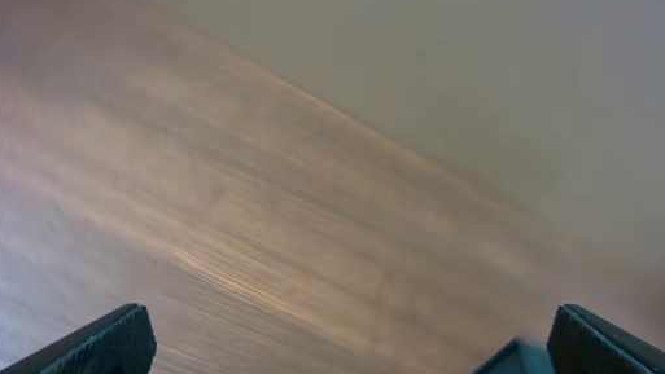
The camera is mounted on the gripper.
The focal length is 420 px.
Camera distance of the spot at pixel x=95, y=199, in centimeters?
30.5cm, roughly.
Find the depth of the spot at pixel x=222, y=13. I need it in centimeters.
I'd say 58.4cm.
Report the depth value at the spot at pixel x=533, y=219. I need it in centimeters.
66.0cm or so.
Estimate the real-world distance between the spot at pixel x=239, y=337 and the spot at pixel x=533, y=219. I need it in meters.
I'd say 0.543m.
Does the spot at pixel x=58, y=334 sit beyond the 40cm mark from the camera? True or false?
False.
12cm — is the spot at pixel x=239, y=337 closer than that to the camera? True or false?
False.
